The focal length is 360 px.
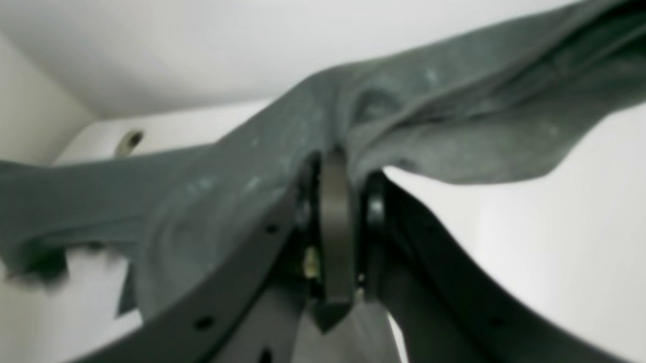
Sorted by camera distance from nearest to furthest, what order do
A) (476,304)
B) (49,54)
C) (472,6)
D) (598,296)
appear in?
(476,304)
(598,296)
(472,6)
(49,54)

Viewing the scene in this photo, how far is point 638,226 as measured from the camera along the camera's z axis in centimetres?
31.7

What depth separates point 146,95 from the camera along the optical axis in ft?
2.498

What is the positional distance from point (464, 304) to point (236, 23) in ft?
1.944

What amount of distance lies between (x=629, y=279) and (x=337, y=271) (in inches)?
13.67

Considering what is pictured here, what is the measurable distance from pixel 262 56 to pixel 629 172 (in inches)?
20.76

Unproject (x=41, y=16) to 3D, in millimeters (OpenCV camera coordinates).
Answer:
(-499, -293, 681)

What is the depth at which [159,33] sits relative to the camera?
630 millimetres

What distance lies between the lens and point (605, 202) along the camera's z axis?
34.1 centimetres

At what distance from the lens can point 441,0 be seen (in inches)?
17.73

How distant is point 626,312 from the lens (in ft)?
0.933

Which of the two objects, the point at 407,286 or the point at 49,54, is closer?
the point at 407,286

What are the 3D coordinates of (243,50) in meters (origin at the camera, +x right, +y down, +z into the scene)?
(-0.128, -0.214, 0.604)

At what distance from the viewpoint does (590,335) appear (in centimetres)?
28.5

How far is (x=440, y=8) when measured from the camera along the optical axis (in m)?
0.458

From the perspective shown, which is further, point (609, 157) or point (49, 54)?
point (49, 54)

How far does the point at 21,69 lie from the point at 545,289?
3.333ft

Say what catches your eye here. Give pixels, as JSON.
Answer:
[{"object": "t-shirt", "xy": [454, 117]}]
